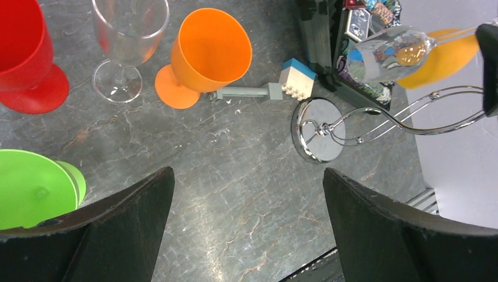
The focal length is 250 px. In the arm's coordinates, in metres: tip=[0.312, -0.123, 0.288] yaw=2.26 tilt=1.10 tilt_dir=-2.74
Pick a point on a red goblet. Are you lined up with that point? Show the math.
Red goblet: pixel (33, 80)
Spot straight below the gripper: (163, 176)
Error right in the picture ≈ -0.137 m
Error up in the picture ≈ 0.083 m
Picture right, in the arm's axes = (cos(yaw), sin(yaw)) = (cos(2.26), sin(2.26)) = (-0.636, 0.772)
Picture up, in the arm's axes = (-sin(yaw), cos(yaw)) = (-0.772, -0.636)
Move = error right × picture right + error up × picture up = -0.137 × (-0.636, 0.772) + 0.083 × (-0.772, -0.636) = (0.023, -0.159) m
Goal = tip + move = (0.312, -0.123) + (0.023, -0.159) = (0.335, -0.282) m
Length of the move = √(0.023² + (-0.159)²) = 0.161 m
Lined up (within 0.02 m)? 0.161 ≥ 0.02, so no
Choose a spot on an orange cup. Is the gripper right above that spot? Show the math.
Orange cup: pixel (211, 51)
Spot straight below the gripper: (163, 176)
Error right in the picture ≈ 0.034 m
Error up in the picture ≈ 0.160 m
Picture right, in the arm's axes = (cos(yaw), sin(yaw)) = (cos(2.26), sin(2.26)) = (-0.636, 0.772)
Picture up, in the arm's axes = (-sin(yaw), cos(yaw)) = (-0.772, -0.636)
Move = error right × picture right + error up × picture up = 0.034 × (-0.636, 0.772) + 0.160 × (-0.772, -0.636) = (-0.145, -0.076) m
Goal = tip + move = (0.312, -0.123) + (-0.145, -0.076) = (0.167, -0.199) m
Length of the move = √((-0.145)² + (-0.076)²) = 0.164 m
Lined up (within 0.02 m)? 0.164 ≥ 0.02, so no
